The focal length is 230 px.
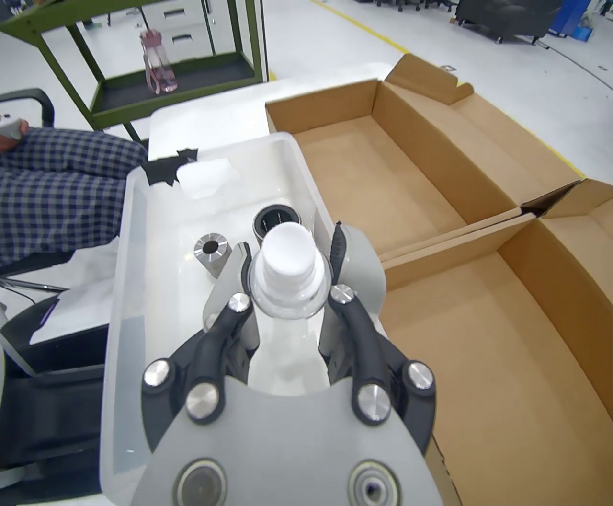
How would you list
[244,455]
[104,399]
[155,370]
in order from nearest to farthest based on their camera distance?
1. [244,455]
2. [155,370]
3. [104,399]

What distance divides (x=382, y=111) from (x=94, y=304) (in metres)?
0.76

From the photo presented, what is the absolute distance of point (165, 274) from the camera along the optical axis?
29.5cm

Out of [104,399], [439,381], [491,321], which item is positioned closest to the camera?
[104,399]

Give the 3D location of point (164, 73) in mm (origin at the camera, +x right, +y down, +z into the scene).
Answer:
(-534, -680, 867)

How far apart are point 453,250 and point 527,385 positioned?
0.16m

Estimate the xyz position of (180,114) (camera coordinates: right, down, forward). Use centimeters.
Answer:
(-26.1, -28.4, 49.1)

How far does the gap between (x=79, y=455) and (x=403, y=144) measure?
2.837 ft

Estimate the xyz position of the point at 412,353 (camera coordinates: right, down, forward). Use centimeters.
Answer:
(11.7, 11.4, 23.1)

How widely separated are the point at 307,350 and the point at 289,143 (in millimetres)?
234

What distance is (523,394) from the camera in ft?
0.66

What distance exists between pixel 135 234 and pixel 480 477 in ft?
1.29

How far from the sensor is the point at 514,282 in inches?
10.18

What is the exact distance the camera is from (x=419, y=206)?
0.33 meters

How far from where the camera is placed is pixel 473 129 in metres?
0.41

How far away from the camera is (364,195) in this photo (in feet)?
1.12

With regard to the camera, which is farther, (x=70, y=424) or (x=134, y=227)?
(x=70, y=424)

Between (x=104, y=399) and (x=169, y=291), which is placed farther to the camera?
(x=169, y=291)

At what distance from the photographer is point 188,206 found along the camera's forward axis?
0.32 metres

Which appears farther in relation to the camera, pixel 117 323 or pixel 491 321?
pixel 491 321

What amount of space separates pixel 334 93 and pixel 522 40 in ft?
13.59

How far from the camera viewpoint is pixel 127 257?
20.4 cm

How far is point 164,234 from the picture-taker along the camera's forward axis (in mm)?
325
